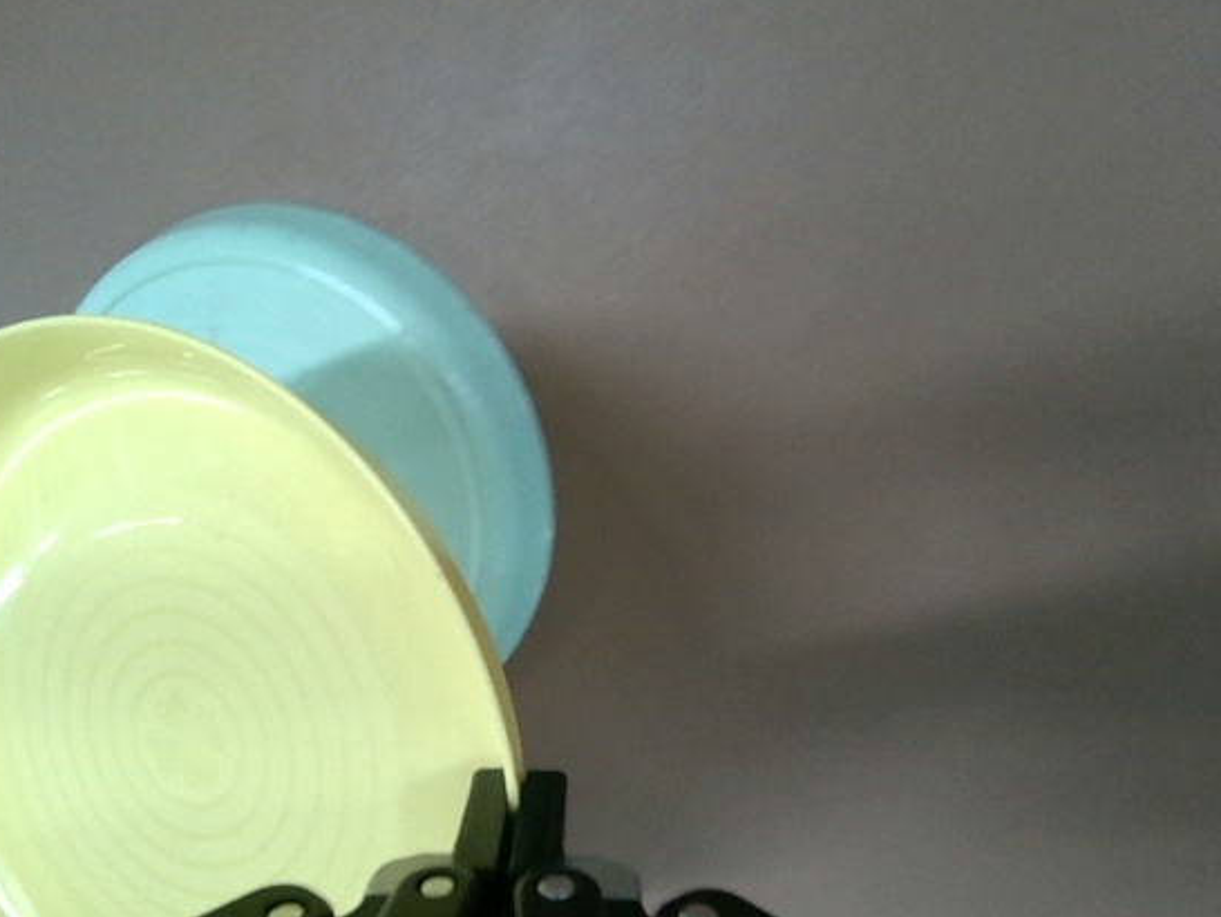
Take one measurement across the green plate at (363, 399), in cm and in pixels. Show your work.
Physical size ≈ 14.8 cm
Edge pixels: (179, 226), (553, 533)
Apparent size = √((553 - 179)² + (533 - 226)²) = 484 px
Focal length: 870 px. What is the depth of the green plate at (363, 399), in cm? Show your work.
Distance from the camera = focal length · physical size / apparent size = 870 · 14.8 / 484 = 26.6 cm
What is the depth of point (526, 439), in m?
0.251
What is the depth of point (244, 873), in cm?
20.0
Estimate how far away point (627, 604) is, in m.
0.266
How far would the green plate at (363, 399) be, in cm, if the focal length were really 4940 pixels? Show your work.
Distance from the camera = focal length · physical size / apparent size = 4940 · 14.8 / 484 = 151.1 cm
